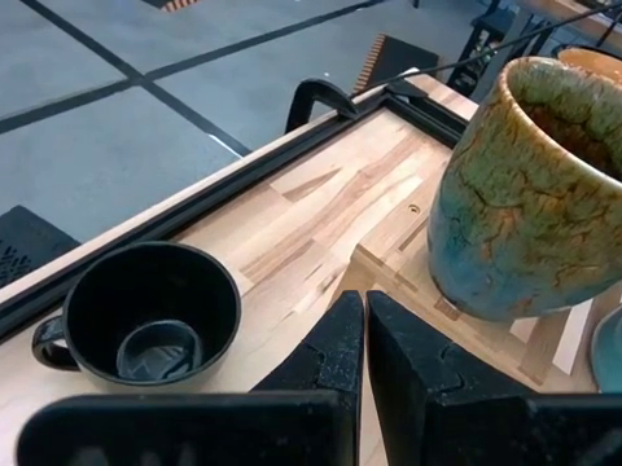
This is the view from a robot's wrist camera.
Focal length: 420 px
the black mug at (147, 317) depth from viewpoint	35.4 cm.
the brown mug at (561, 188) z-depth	14.9 cm.
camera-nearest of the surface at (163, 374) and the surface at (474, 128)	The surface at (474, 128).
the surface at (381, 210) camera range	53.9 cm.
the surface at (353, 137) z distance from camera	63.0 cm.
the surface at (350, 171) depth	57.7 cm.
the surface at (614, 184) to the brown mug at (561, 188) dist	1.6 cm.
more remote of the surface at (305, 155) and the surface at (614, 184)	The surface at (305, 155).
